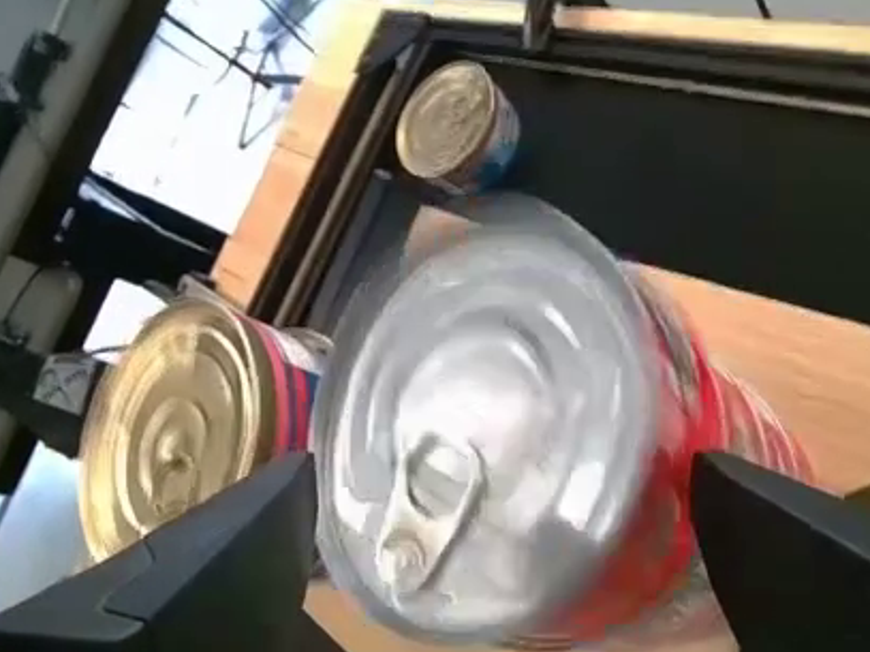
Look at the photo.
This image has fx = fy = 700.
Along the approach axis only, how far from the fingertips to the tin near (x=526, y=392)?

Around 2.4 centimeters forward.

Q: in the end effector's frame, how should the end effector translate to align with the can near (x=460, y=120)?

About 0.0 centimeters left and 4.1 centimeters up.

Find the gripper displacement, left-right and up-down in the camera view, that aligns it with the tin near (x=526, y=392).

0.5 centimeters right and 0.4 centimeters up should do it.

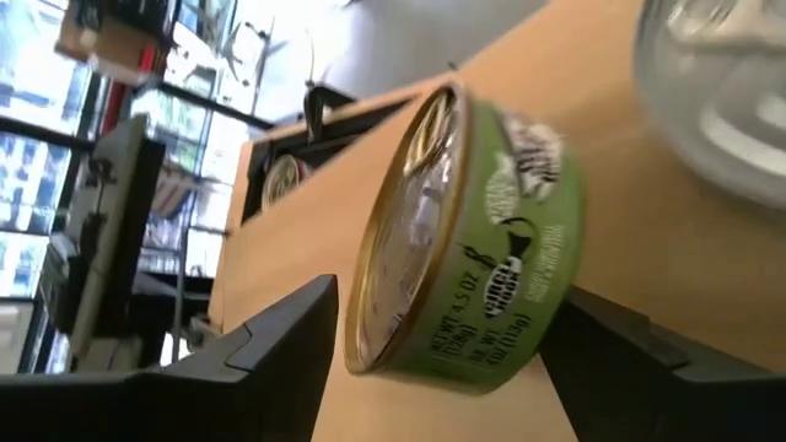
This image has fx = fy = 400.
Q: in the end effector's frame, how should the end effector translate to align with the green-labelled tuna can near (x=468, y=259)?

About 0.2 centimeters right and 2.3 centimeters up.

